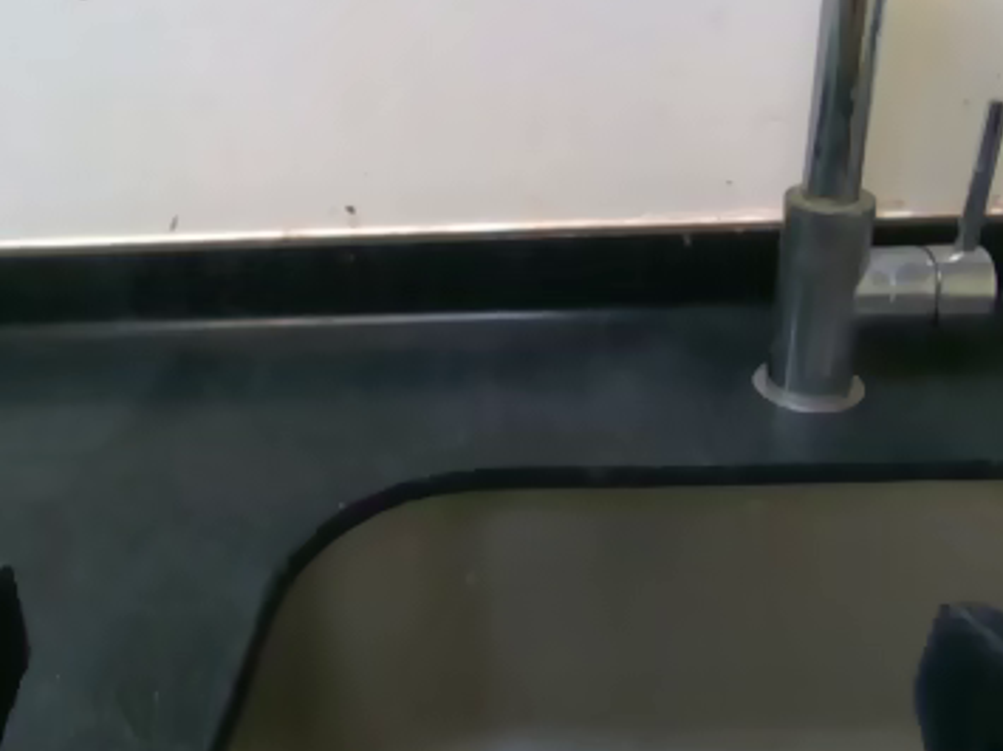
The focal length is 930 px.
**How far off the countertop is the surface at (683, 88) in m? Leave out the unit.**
0.117

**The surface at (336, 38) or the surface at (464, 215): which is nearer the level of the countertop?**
surface at (464, 215)

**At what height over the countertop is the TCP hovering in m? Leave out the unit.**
0.167

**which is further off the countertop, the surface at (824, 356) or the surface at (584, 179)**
surface at (584, 179)

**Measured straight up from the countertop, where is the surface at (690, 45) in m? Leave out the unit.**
0.137

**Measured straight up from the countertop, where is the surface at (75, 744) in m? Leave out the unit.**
0.000

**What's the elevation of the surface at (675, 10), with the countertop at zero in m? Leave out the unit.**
0.155

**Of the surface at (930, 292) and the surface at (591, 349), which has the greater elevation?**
surface at (930, 292)

